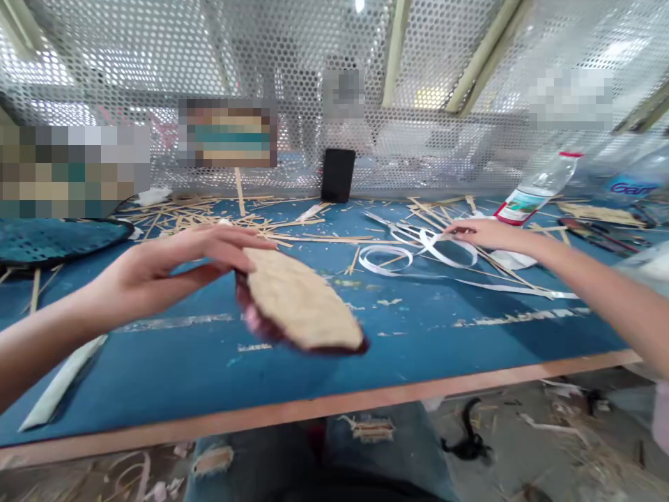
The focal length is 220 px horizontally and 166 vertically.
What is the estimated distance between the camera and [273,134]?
1.500ft

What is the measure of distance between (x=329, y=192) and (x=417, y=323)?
445mm

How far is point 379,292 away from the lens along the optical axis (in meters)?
0.340

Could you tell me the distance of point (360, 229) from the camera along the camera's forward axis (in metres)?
0.493

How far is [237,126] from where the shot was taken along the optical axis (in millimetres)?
440

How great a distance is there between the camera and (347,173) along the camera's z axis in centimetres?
56.1

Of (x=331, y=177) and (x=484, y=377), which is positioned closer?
(x=484, y=377)

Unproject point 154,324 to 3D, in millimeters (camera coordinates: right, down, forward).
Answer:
(-225, 122, 260)

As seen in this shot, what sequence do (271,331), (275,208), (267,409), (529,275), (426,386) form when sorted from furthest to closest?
(275,208)
(529,275)
(426,386)
(267,409)
(271,331)

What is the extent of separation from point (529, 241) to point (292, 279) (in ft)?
1.098

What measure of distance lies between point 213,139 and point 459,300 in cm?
57.5

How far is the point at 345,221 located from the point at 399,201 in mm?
225

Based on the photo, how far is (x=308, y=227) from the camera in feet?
1.580

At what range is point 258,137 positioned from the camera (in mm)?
450

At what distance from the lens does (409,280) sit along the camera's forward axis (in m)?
0.368

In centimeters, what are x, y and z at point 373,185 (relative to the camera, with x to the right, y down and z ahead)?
(12.6, -28.5, 73.6)

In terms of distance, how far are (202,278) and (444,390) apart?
0.279 meters

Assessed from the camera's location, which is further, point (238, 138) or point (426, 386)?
point (238, 138)

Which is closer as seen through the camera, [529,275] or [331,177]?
[529,275]

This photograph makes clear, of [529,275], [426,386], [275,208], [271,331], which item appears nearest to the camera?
[271,331]

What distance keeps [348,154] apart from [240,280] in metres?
0.514

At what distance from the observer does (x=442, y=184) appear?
768mm

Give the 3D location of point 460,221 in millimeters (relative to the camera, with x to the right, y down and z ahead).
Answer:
(231, -71, 420)
